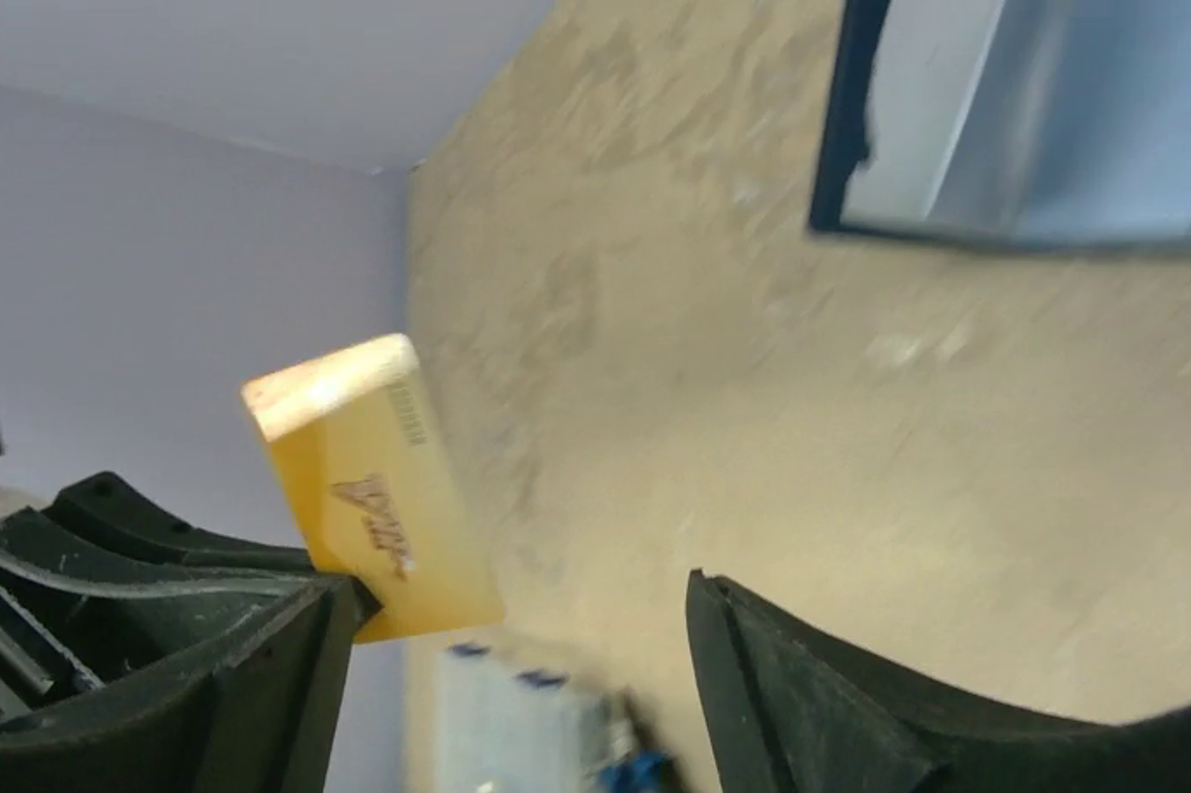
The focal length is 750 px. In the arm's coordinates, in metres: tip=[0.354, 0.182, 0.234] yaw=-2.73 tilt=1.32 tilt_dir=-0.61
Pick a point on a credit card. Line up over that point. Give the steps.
Credit card: pixel (341, 406)
Going straight down, the gripper lands at: (1120, 601)
Gap right in the image ≈ -0.061 m
Gap up in the image ≈ 0.053 m
Image right, in the arm's axes = (cos(yaw), sin(yaw)) = (cos(-2.73), sin(-2.73)) = (-0.916, -0.400)
Image up, in the arm's axes = (-sin(yaw), cos(yaw)) = (0.400, -0.916)
Move = gap right · image right + gap up · image up = -0.061 · (-0.916, -0.400) + 0.053 · (0.400, -0.916) = (0.077, -0.024) m
Target = tip + move = (0.354, 0.182) + (0.077, -0.024) = (0.431, 0.158) m
Length of the move = √(0.077² + (-0.024)²) = 0.081 m
Lined up before moving (within 0.02 m)? 0.081 ≥ 0.02, so no
